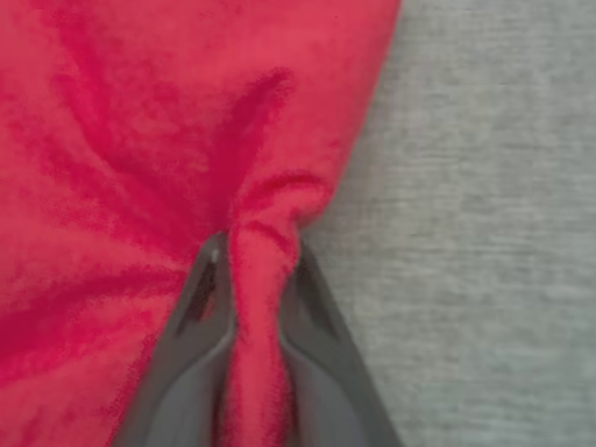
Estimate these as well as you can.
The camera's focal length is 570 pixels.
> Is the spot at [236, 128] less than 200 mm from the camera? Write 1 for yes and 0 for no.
1
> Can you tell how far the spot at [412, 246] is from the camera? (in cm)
9.7 cm or so.
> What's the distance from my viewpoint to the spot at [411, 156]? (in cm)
10.5 cm or so.
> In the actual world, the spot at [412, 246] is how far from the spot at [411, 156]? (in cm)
About 1.8 cm, straight-line.
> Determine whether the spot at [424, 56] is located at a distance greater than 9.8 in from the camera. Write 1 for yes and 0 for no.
0
